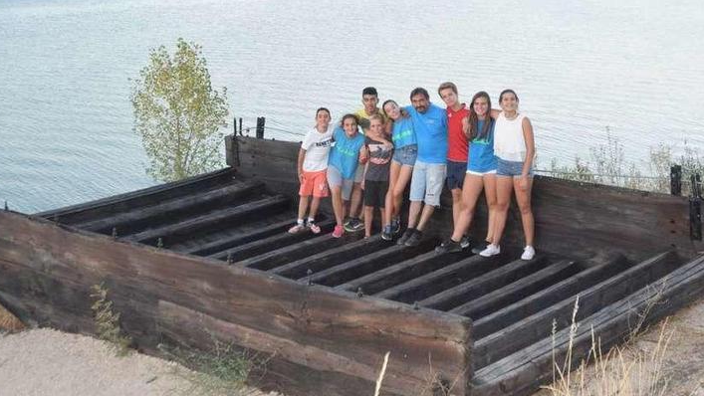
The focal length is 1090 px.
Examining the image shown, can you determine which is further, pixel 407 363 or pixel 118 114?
pixel 118 114

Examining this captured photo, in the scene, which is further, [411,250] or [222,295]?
[411,250]

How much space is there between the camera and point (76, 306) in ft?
29.4

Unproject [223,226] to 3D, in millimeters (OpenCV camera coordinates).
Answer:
(-1246, 275, 10565)

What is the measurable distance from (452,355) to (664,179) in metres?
7.30

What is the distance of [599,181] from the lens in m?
14.0

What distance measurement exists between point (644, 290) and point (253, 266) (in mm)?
3087

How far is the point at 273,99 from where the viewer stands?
2662cm

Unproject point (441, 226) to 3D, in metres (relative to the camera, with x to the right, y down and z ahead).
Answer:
(0.80, 0.25, 9.75)

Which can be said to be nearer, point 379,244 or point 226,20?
point 379,244

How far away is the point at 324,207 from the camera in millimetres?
10764

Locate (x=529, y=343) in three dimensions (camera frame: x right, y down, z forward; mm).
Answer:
(1160, 955, 7119)

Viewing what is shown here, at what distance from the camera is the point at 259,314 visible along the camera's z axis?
7254 millimetres

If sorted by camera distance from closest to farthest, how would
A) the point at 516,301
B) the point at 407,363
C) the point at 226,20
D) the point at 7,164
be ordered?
the point at 407,363 → the point at 516,301 → the point at 7,164 → the point at 226,20

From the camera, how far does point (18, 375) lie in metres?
8.82

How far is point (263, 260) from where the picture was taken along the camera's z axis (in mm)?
9025

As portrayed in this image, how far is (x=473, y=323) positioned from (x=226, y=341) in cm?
180

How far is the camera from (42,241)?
8.96m

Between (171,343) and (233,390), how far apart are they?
97 cm

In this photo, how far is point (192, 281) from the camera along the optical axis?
771 cm

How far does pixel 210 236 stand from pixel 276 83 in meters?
18.8

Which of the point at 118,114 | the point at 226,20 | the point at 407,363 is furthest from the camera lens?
the point at 226,20

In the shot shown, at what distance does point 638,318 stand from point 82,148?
1695 cm
